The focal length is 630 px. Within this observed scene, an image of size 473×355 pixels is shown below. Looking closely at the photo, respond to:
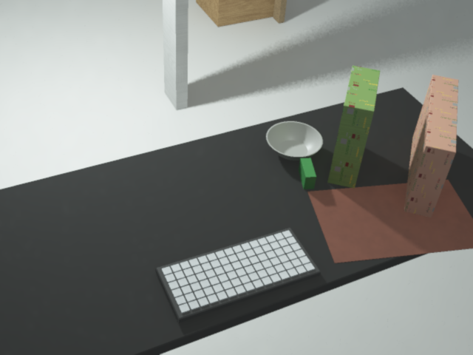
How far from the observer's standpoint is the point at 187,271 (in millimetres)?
1233

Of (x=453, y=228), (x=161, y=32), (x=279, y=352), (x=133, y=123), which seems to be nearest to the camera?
(x=453, y=228)

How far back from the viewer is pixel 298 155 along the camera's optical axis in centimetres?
153.5

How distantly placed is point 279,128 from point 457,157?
44.9 centimetres

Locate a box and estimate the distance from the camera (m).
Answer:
[354, 126], 1.352 m

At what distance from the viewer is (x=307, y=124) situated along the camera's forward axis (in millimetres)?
1572

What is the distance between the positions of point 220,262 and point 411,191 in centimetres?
45.0

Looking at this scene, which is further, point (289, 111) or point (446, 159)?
point (289, 111)

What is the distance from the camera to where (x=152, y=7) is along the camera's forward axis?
349.3cm

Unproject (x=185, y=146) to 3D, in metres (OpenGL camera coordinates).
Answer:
(-0.125, 0.075, -1.541)

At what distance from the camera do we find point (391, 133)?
1.630m

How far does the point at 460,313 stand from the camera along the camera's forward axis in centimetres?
206.8

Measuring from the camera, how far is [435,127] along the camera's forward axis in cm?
133.8

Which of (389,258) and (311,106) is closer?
(389,258)

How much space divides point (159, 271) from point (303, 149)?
0.513m

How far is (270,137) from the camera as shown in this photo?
1544 mm

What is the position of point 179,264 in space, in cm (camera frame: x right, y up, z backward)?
(-11.3, -17.2, -125.0)

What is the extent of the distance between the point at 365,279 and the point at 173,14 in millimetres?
1263
